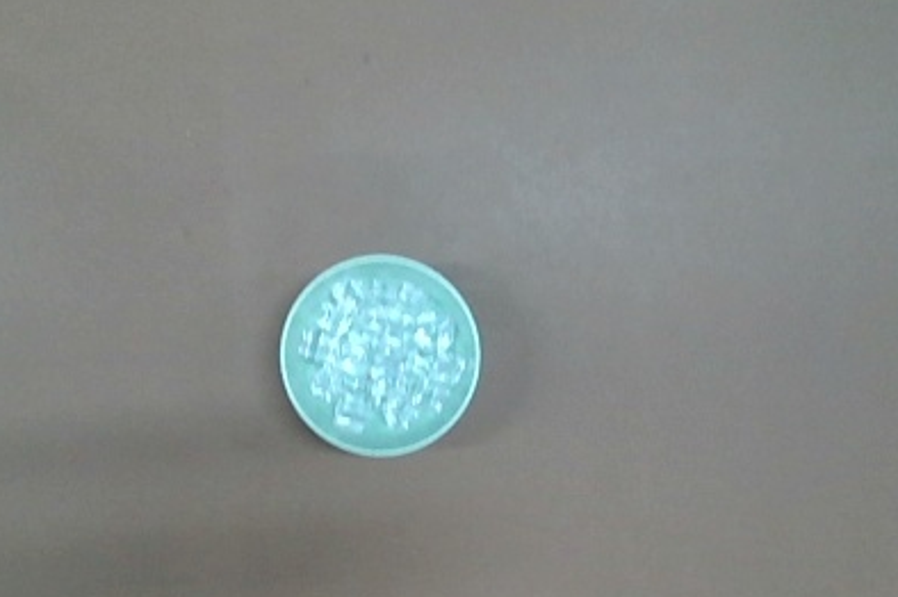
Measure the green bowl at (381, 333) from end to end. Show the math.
Real size ≈ 13.8 cm
Endpoints: (380, 256), (380, 456)
Apparent size = 456 - 256 = 200 px
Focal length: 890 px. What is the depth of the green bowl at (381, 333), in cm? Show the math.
Depth = focal length × real size / apparent size = 890 × 13.8 / 200 = 61.4 cm
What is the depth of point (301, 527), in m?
0.662
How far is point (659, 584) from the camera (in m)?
0.670
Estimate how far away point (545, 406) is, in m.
0.653
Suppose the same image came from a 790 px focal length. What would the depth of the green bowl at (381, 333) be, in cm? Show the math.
Depth = focal length × real size / apparent size = 790 × 13.8 / 200 = 54.5 cm
